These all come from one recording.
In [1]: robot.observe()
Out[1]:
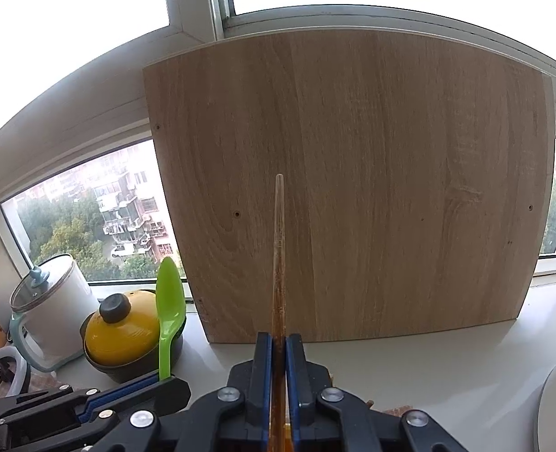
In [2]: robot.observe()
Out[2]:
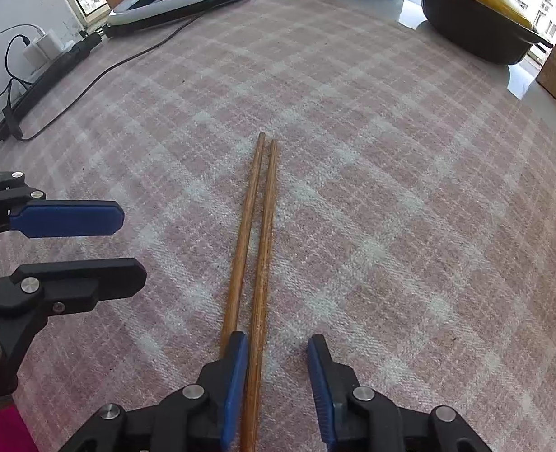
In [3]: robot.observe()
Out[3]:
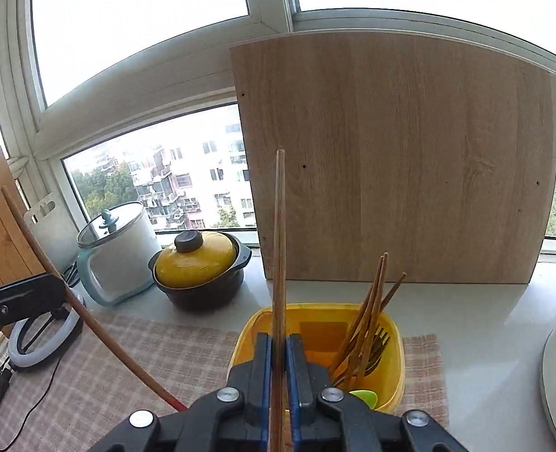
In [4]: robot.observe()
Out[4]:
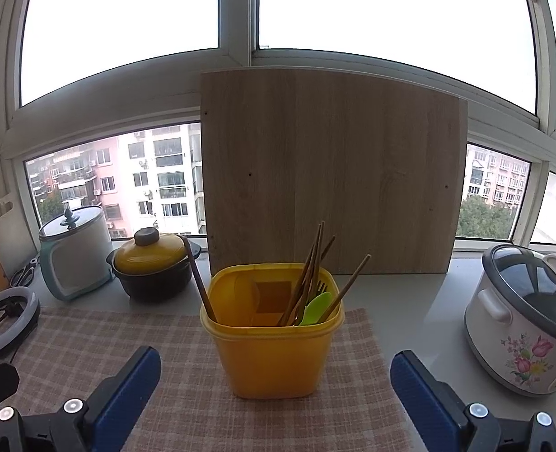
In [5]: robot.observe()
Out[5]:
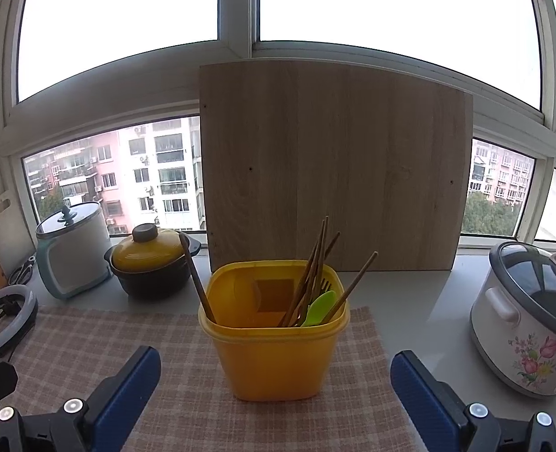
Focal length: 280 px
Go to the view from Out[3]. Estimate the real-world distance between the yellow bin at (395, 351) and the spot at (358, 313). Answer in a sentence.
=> The estimated distance from the spot at (358, 313) to the yellow bin at (395, 351) is 0.051 metres.
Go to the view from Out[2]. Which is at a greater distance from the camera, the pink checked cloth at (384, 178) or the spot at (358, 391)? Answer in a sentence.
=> Measured from the camera, the farther of the pink checked cloth at (384, 178) and the spot at (358, 391) is the pink checked cloth at (384, 178).
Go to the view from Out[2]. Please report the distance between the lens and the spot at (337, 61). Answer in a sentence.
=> The spot at (337, 61) appears at a camera distance of 0.206 metres.
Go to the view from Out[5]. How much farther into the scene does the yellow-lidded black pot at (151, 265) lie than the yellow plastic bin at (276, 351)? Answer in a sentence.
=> The distance from the camera to the yellow-lidded black pot at (151, 265) exceeds that to the yellow plastic bin at (276, 351) by 0.205 metres.
